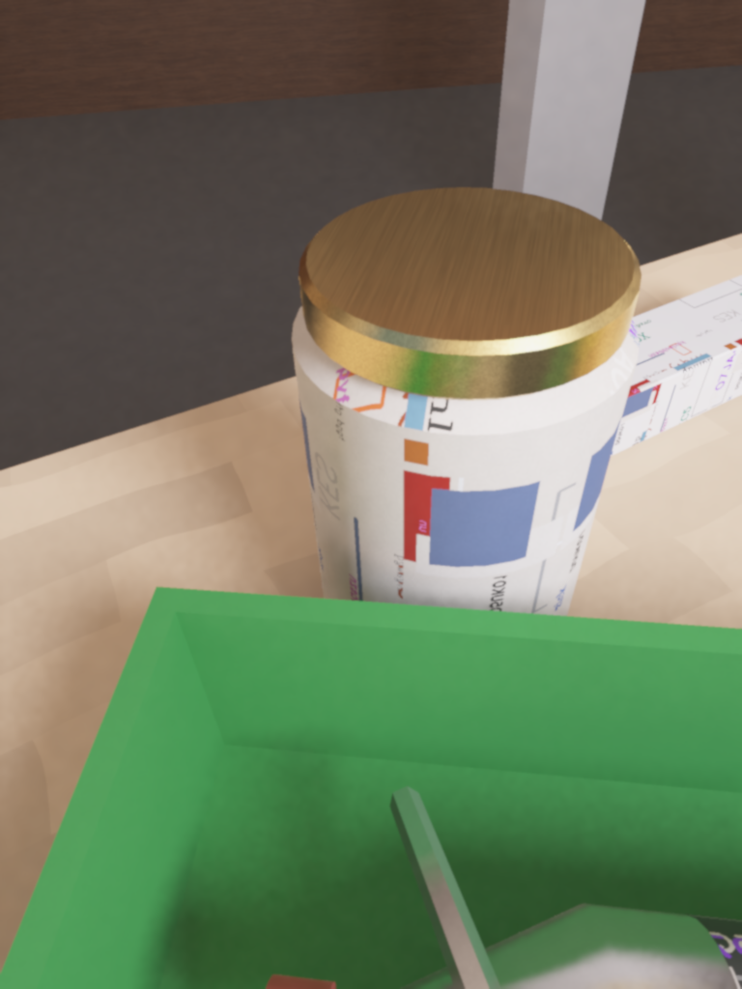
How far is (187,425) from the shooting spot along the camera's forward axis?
35.4cm

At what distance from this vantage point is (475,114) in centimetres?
305.4

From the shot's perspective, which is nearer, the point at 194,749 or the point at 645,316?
the point at 194,749

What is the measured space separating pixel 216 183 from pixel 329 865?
2756 millimetres

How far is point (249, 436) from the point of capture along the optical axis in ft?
1.140

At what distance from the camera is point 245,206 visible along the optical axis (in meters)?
2.457

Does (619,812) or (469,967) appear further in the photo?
(619,812)

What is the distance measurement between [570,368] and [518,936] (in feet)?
0.396

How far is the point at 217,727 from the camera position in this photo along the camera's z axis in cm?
22.3

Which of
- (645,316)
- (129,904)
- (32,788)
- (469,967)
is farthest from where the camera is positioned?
(645,316)

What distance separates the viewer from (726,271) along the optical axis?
447mm

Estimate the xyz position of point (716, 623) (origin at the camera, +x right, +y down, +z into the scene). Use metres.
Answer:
(0.126, 0.047, 0.264)

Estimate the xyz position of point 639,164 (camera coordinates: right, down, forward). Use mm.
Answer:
(974, -1198, 2615)

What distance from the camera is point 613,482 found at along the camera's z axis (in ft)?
1.042

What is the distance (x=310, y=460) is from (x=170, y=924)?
0.423 ft

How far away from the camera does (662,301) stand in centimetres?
42.4

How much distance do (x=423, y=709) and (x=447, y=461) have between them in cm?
7.9

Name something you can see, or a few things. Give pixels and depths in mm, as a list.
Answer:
- jar (462, 394): 153 mm
